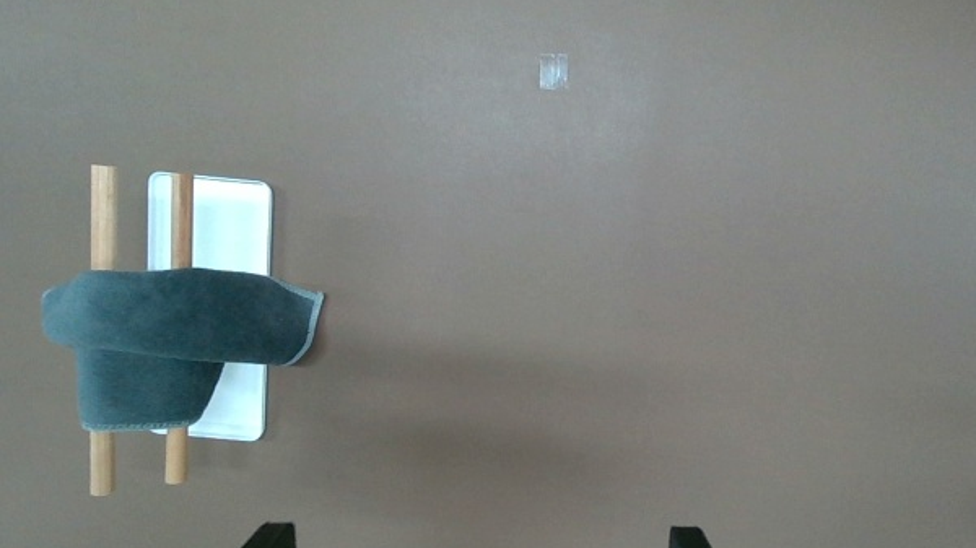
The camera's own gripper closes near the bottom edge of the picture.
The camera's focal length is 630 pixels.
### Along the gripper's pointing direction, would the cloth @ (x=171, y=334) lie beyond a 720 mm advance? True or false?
False

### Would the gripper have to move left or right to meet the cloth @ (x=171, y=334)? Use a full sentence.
To center on the cloth @ (x=171, y=334), the arm must translate left.

